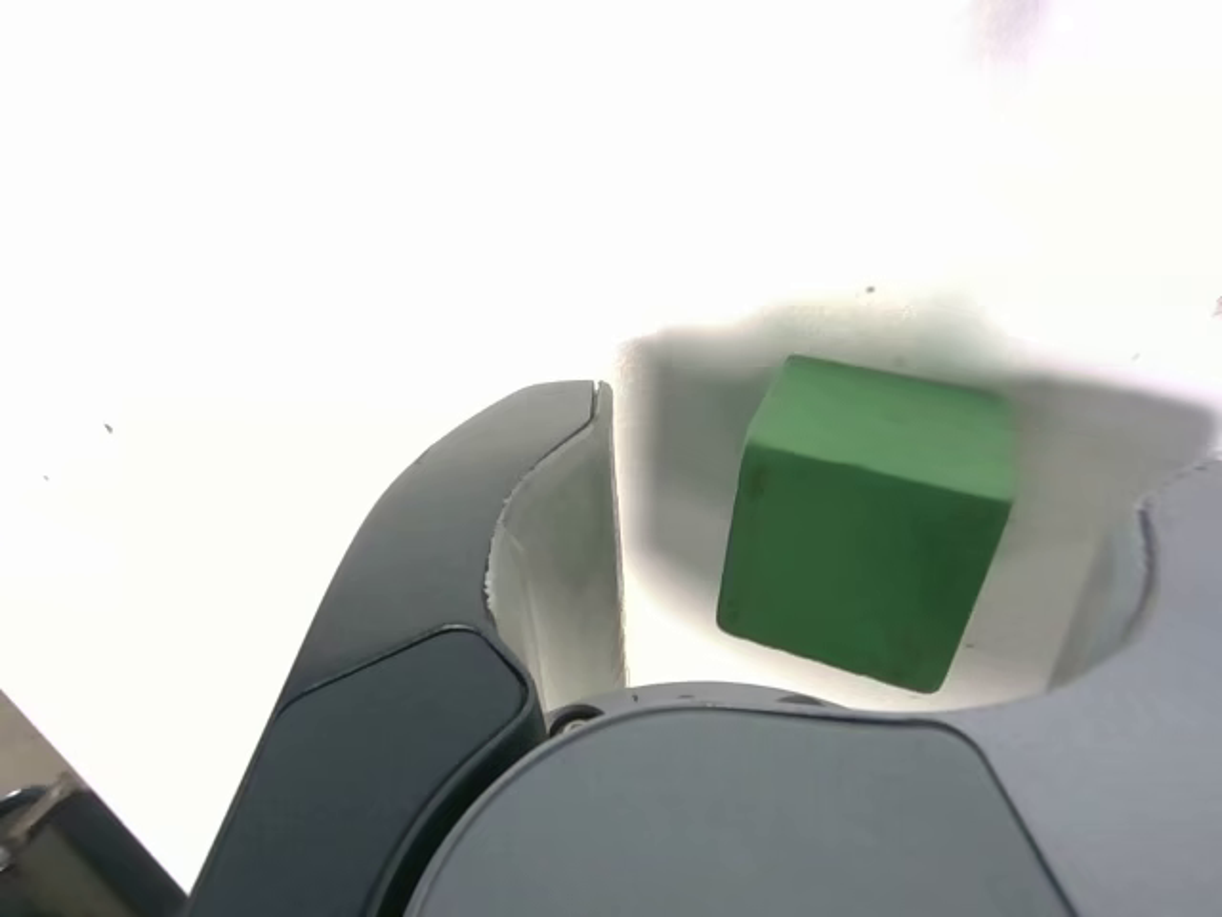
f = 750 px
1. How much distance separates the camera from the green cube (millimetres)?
112
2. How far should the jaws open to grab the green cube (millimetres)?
39
